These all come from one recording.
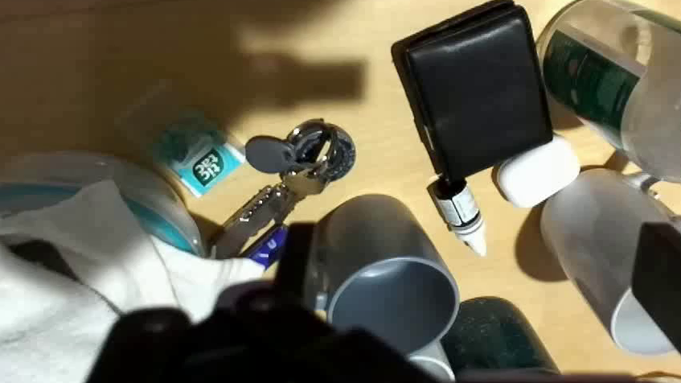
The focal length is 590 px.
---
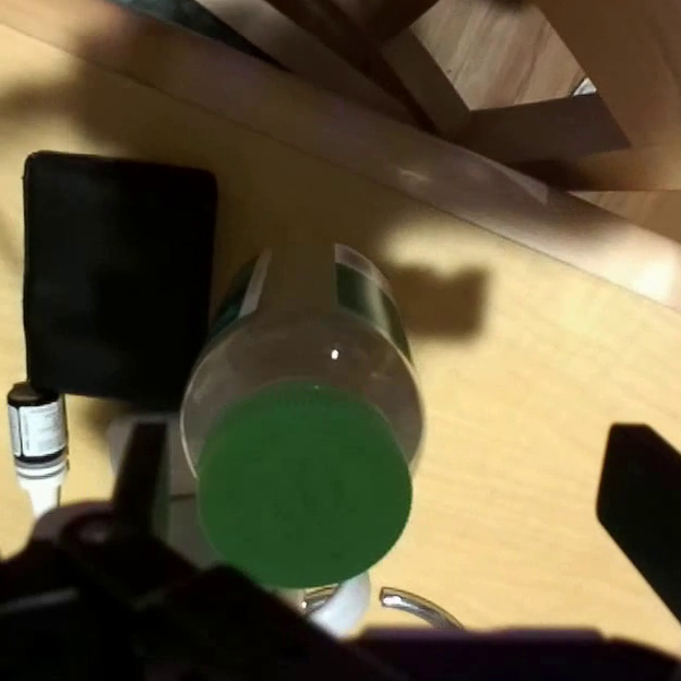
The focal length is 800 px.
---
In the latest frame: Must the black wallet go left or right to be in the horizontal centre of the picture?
right
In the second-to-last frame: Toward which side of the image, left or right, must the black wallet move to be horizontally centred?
left
